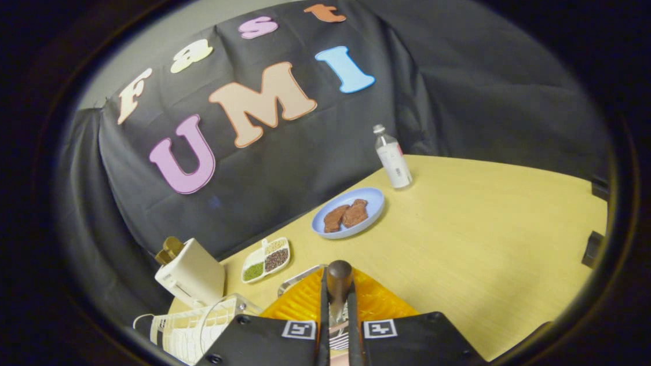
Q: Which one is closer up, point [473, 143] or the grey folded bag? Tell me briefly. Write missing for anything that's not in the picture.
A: missing
Q: the depth at point [359, 102]? Tell me briefly.
A: Measured from the camera, point [359, 102] is 31.9 inches away.
Q: In this picture, how far from the camera is the white toaster? Use a full sentence. Write missing for anything that's not in the picture.
A: In camera coordinates, the white toaster has a depth of 12.6 inches.
